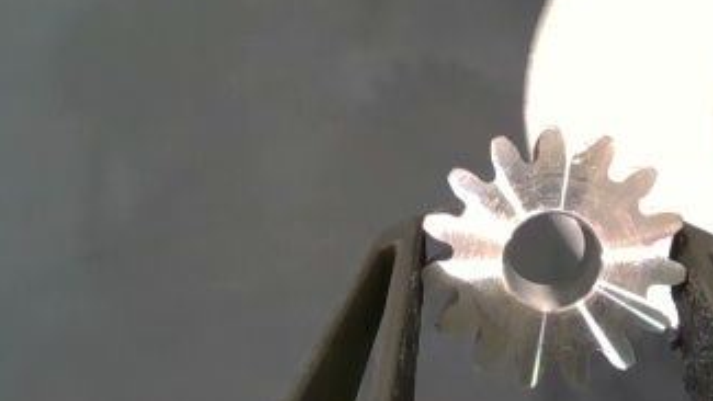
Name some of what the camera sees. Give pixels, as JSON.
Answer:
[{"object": "disc", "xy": [663, 198]}, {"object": "carried gear", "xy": [551, 261]}]

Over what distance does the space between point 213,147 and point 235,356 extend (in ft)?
0.204

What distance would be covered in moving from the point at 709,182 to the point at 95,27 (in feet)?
0.600

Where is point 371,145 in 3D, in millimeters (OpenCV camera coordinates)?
(5, -16, 213)

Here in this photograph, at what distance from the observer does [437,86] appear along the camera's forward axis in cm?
21.0

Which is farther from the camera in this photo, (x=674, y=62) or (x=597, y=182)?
(x=674, y=62)

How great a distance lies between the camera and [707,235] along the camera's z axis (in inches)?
4.03

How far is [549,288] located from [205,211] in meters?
0.133

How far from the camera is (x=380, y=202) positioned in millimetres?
212

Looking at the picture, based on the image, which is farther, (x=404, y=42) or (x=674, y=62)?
(x=404, y=42)

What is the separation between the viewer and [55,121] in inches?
9.08

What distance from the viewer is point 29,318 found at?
0.232 m

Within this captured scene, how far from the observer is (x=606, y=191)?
4.15 inches

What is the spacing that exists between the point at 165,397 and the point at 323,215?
0.073 metres

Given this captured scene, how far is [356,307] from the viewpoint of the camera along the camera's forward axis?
0.323 ft

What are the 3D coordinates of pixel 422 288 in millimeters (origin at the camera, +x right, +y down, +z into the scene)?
(11, 14, 112)

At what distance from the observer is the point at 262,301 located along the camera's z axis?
21.8cm
